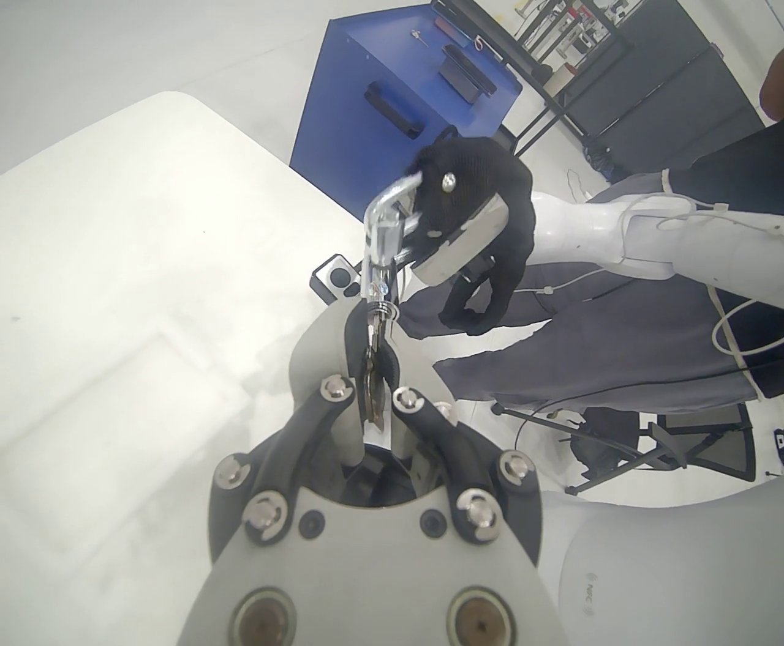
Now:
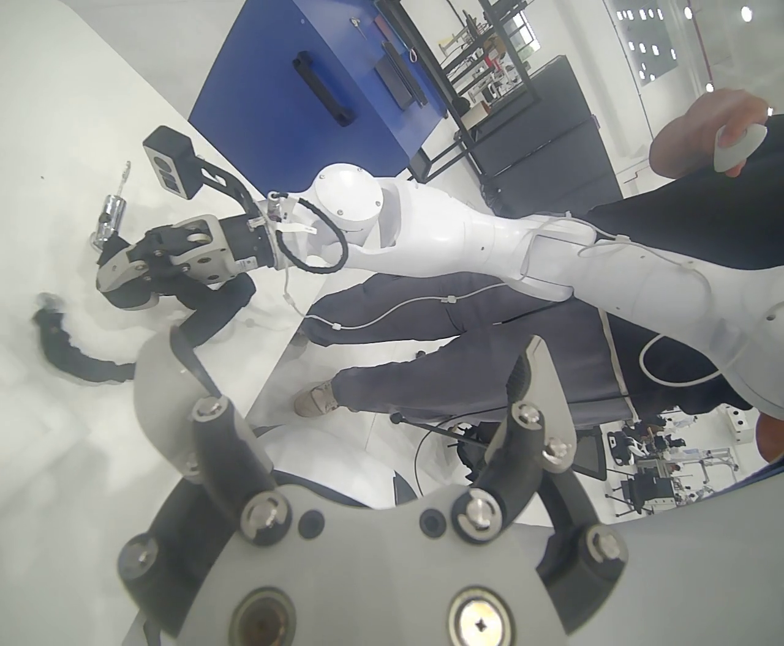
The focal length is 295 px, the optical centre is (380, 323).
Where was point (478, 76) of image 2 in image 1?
[565, 28]
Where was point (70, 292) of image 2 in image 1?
[232, 308]
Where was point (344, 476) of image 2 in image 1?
hidden
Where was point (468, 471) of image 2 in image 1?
[584, 468]
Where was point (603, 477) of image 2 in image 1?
[750, 478]
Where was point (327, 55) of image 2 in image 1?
[392, 80]
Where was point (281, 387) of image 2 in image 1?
hidden
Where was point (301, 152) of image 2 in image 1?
[380, 169]
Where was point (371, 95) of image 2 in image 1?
[437, 102]
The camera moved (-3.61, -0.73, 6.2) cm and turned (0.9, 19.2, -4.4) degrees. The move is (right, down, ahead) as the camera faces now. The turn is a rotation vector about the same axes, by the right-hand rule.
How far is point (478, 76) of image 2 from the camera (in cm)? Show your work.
In image 1: (565, 28)
Lens distortion: too large to triangulate
Depth ≈ 379.0 cm
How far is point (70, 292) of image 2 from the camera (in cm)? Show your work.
In image 1: (232, 308)
Lens distortion: too large to triangulate
Depth ≈ 28.1 cm
